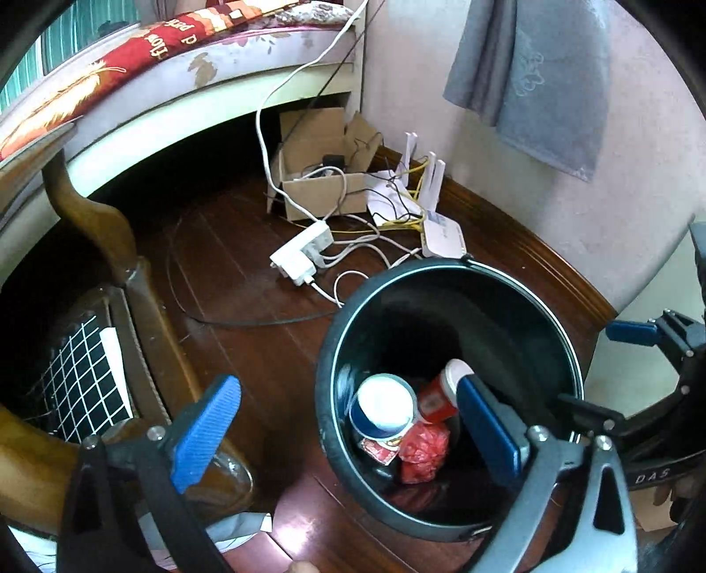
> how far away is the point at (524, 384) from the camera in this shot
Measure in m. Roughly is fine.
roughly 0.24 meters
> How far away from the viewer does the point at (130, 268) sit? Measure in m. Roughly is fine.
roughly 0.42 meters
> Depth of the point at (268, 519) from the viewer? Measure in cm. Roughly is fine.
roughly 29 centimeters
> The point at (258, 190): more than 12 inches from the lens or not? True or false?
true
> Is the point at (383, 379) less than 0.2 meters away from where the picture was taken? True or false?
false
